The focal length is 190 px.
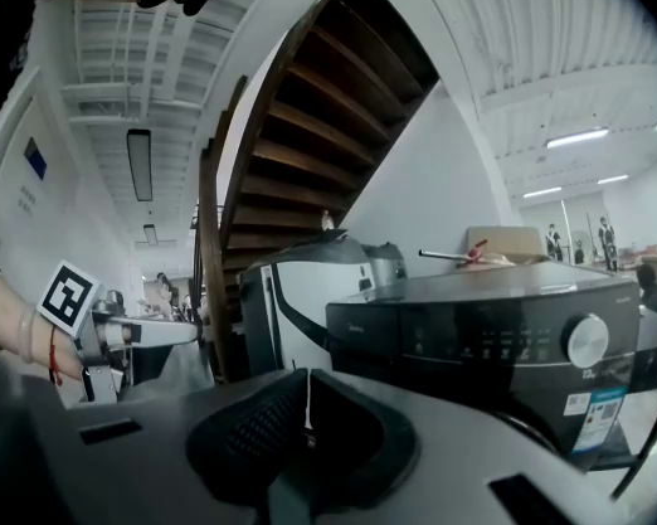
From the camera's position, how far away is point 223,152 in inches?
55.26

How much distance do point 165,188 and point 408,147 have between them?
328.1 centimetres

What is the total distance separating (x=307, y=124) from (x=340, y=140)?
35.2 cm

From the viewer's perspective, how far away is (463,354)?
237 millimetres

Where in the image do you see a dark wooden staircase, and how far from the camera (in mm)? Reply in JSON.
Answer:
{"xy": [310, 116], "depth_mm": 1209}

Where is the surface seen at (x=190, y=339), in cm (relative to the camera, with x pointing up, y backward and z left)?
(-8.9, -18.0, 16.1)

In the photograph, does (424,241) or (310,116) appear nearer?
(310,116)

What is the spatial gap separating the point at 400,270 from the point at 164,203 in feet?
12.19

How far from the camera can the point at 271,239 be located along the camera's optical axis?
1.89 m

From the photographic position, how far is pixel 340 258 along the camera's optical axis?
774 millimetres

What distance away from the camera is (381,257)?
4.508 ft

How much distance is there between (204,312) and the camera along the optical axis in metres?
1.74

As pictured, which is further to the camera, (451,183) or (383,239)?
(383,239)

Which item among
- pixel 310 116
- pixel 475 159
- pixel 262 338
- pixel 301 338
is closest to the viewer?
pixel 301 338

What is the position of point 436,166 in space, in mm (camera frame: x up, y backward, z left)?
(878, -1548, -991)

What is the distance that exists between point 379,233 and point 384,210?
23.7 centimetres

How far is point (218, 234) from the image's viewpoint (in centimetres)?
155.5

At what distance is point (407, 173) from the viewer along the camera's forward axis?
1.71 meters

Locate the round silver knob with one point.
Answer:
(588, 339)
